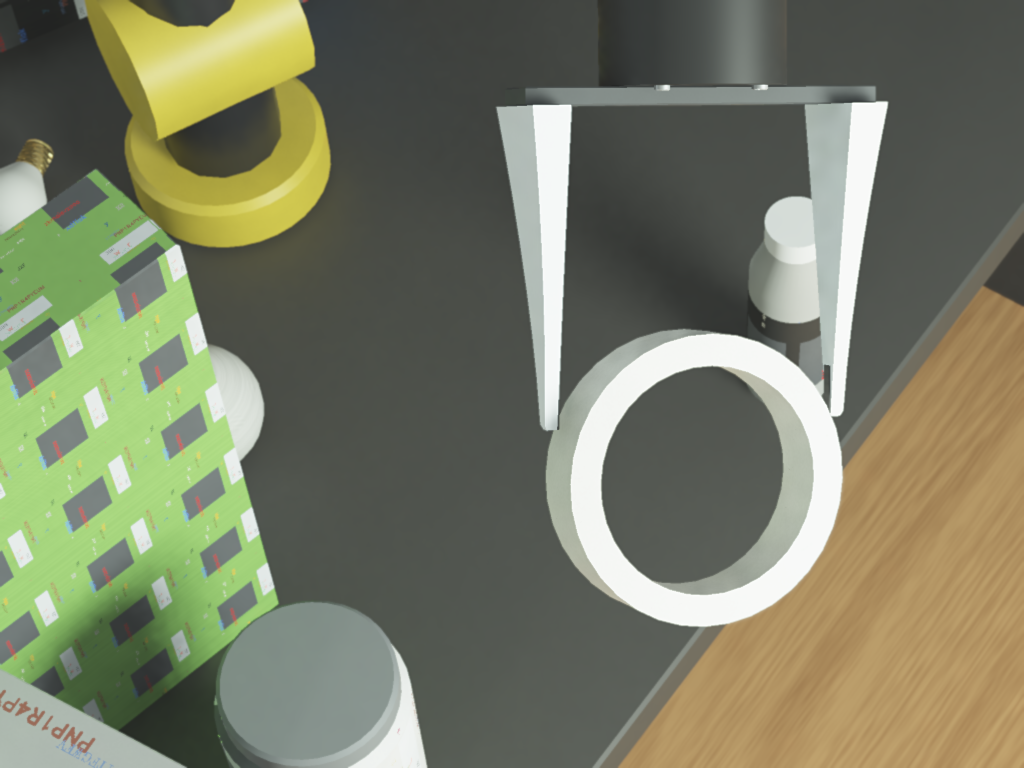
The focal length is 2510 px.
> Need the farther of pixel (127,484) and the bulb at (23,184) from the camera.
bulb at (23,184)
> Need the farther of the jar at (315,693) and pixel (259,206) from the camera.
pixel (259,206)
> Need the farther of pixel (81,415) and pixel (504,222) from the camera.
pixel (504,222)
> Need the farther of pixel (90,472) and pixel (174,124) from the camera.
pixel (174,124)
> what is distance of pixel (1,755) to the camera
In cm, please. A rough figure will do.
95
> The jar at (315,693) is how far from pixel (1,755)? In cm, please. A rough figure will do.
14
